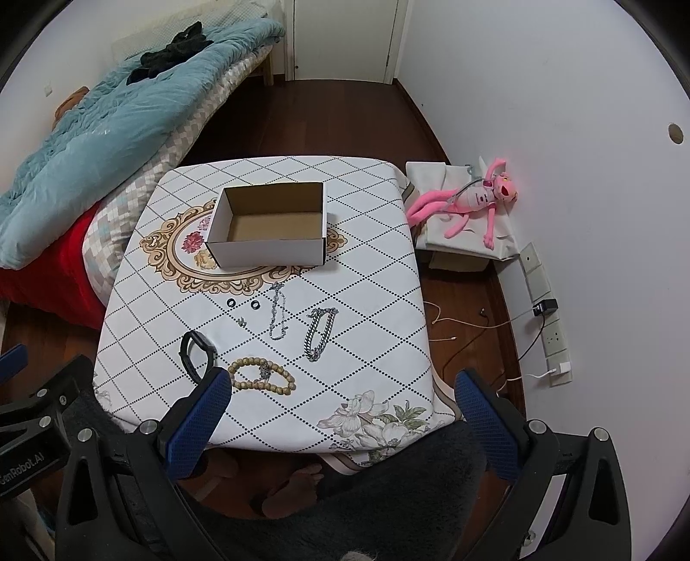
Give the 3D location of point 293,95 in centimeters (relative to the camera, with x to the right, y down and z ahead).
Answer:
(-36.9, -147.5, 155.9)

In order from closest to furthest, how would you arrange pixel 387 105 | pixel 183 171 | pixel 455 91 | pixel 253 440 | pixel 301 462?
pixel 253 440 < pixel 183 171 < pixel 301 462 < pixel 455 91 < pixel 387 105

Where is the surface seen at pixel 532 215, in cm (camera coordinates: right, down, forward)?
(58.6, -24.0, 64.5)

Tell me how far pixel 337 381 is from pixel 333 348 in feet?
0.149

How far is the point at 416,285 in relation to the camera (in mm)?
413

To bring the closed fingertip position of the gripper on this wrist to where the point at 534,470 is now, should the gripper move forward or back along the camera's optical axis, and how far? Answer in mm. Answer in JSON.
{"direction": "back", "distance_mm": 85}

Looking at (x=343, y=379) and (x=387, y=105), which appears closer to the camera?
(x=343, y=379)

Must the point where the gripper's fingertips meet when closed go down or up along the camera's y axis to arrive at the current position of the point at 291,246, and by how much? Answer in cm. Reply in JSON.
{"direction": "up", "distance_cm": 10.2}

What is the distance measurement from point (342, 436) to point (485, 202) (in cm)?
82.0

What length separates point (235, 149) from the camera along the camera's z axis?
120.6 cm

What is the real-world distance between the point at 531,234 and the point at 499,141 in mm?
378

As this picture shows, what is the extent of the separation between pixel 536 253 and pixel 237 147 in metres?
1.466

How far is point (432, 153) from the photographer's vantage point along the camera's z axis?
1.317 meters

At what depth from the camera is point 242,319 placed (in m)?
0.368

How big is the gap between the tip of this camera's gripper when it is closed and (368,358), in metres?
0.239

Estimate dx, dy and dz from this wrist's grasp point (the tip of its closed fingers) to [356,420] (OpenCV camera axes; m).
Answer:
(0.017, 0.131, 0.191)

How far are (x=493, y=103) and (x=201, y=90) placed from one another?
3.481 ft

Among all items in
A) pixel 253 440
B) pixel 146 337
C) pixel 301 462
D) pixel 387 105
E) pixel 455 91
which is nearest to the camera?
pixel 253 440

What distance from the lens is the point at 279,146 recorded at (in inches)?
48.43

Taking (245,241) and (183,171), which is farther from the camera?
(183,171)

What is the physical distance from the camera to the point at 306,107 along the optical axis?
1461 millimetres

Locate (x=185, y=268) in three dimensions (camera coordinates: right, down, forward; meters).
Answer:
(-0.271, -0.042, 0.397)

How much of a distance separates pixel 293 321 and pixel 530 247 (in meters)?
0.743

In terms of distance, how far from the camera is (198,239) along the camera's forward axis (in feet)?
1.394

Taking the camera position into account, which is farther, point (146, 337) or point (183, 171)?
point (183, 171)

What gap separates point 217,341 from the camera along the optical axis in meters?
0.351

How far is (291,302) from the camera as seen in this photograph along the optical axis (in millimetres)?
387
